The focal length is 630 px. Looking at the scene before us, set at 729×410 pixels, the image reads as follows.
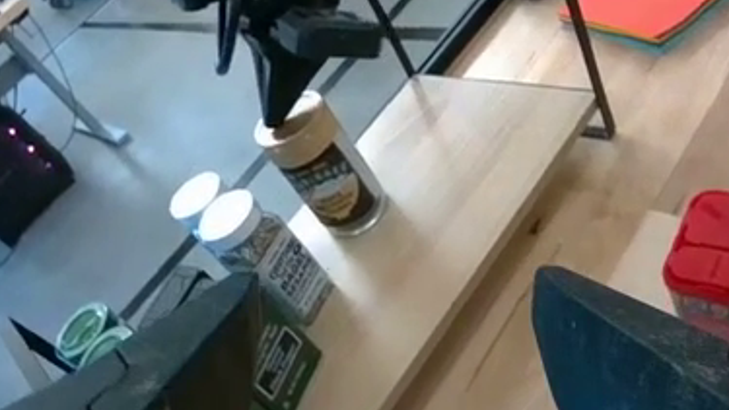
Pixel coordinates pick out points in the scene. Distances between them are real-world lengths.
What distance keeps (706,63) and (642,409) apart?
1.730 ft

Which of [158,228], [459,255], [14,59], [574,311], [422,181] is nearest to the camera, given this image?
[574,311]

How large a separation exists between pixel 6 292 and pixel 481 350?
2772mm

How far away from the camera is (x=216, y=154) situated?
261.1cm

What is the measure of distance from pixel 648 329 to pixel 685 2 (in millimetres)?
568

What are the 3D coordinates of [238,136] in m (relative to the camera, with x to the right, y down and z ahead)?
(-0.537, -0.288, 2.633)

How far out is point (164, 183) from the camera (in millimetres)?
2653

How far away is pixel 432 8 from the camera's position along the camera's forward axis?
256.1 centimetres

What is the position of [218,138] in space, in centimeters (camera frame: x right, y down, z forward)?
(-63.5, -28.7, 269.6)

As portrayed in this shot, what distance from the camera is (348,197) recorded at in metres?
0.493

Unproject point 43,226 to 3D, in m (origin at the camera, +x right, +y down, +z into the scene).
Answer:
(-1.535, 0.103, 2.921)

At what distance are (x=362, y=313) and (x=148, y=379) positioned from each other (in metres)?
0.396

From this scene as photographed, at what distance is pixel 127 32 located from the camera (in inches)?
172.77

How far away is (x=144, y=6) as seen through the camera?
15.243 ft

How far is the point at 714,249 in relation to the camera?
0.325m

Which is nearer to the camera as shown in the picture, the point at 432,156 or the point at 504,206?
the point at 504,206

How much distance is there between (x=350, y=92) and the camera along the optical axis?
2.420 metres

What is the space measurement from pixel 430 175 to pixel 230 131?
7.471 ft

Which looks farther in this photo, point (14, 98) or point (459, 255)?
point (14, 98)

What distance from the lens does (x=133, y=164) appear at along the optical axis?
115.49 inches

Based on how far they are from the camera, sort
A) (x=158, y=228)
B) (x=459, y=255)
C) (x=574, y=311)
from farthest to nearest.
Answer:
(x=158, y=228) → (x=459, y=255) → (x=574, y=311)

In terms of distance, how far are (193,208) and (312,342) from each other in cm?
12.7
